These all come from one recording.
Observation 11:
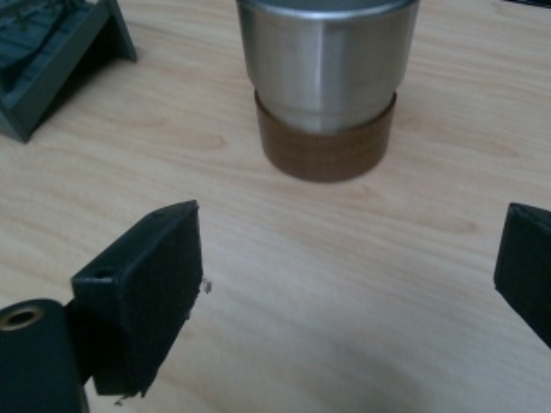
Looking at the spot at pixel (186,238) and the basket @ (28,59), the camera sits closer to the spot at pixel (186,238).
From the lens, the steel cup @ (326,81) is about 13.7 centimetres away.
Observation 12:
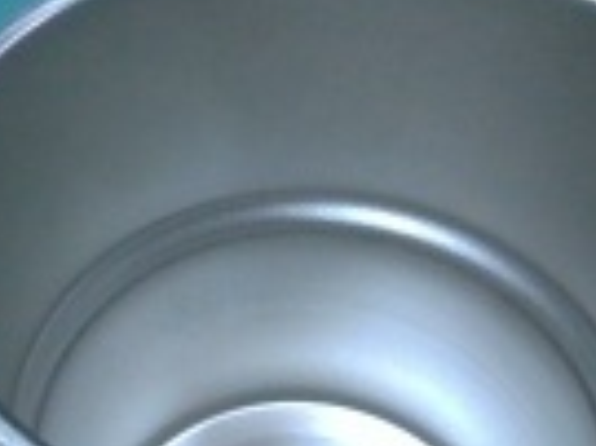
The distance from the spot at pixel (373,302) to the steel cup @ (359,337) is 0.7 centimetres.
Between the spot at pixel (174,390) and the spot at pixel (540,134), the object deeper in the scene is the spot at pixel (174,390).
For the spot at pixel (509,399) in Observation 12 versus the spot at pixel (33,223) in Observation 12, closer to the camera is the spot at pixel (33,223) in Observation 12.
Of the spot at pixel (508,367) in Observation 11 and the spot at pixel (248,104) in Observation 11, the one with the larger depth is the spot at pixel (248,104) in Observation 11.
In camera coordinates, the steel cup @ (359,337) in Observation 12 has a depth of 13.7 centimetres.
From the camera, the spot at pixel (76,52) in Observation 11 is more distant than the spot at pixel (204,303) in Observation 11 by 7.9 centimetres.
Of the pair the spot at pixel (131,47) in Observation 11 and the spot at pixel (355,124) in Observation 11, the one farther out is the spot at pixel (131,47) in Observation 11.
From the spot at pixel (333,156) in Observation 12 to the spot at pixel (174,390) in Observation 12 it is 4.0 centimetres.
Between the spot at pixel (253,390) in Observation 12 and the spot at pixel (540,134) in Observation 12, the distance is 5.9 centimetres.
